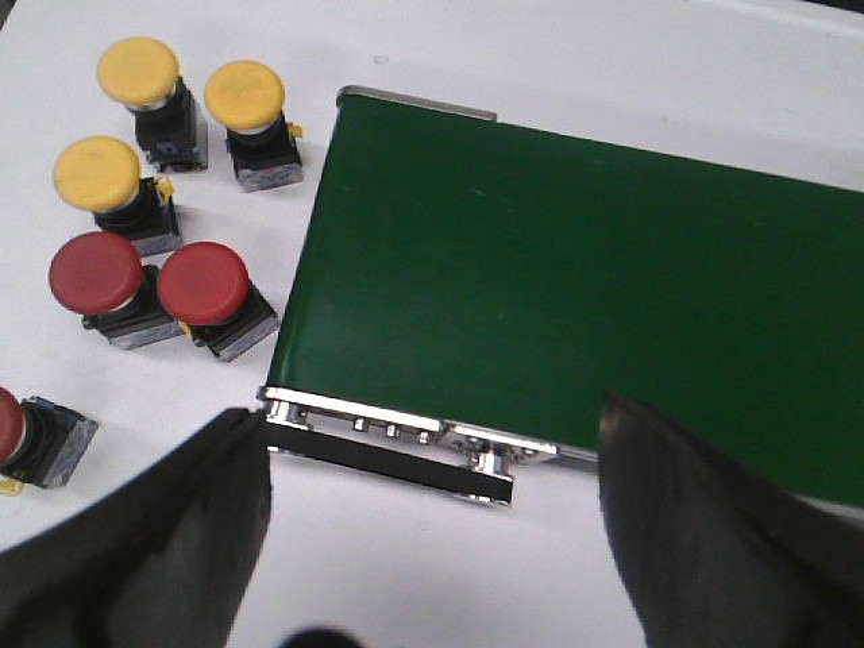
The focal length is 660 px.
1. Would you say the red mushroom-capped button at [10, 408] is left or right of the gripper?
left
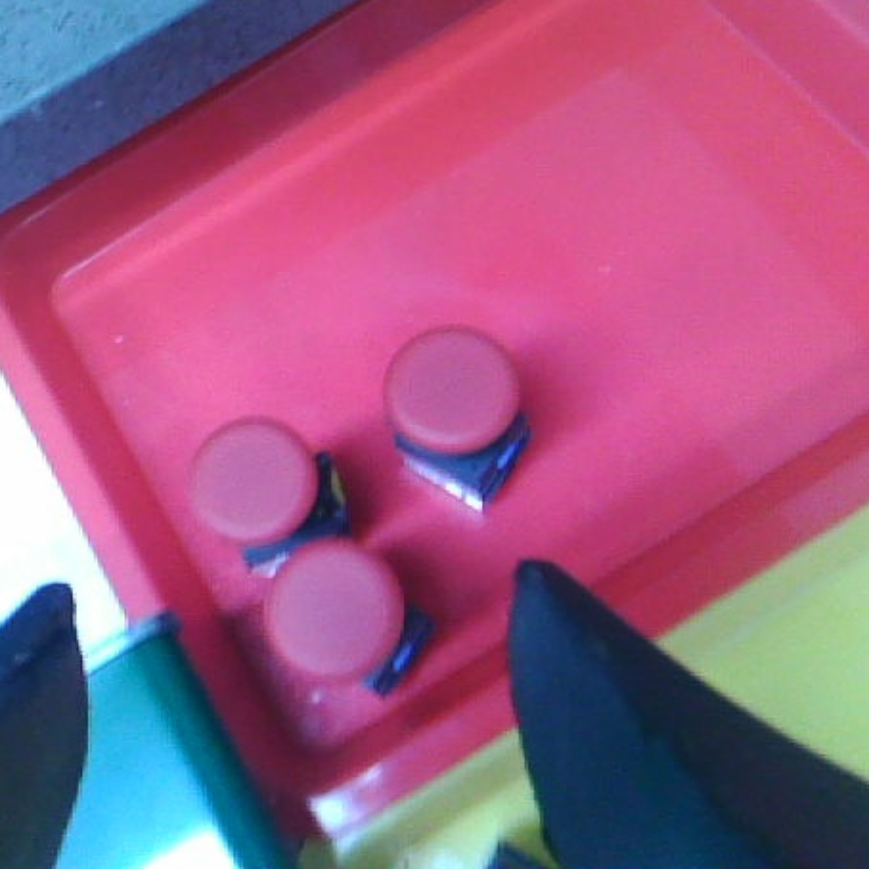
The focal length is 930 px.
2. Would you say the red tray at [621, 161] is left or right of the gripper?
right
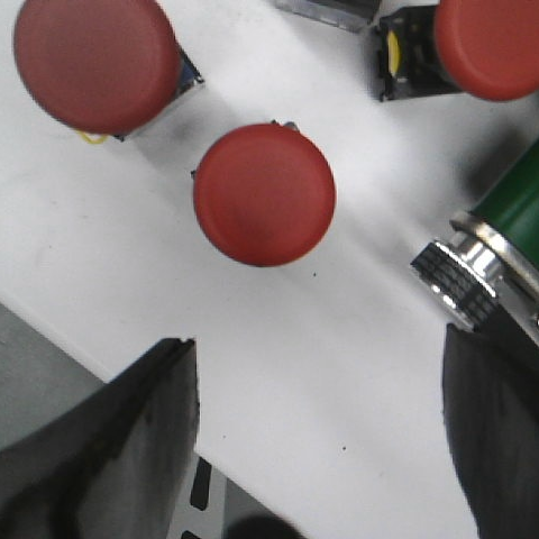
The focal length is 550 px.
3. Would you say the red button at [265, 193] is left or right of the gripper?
left
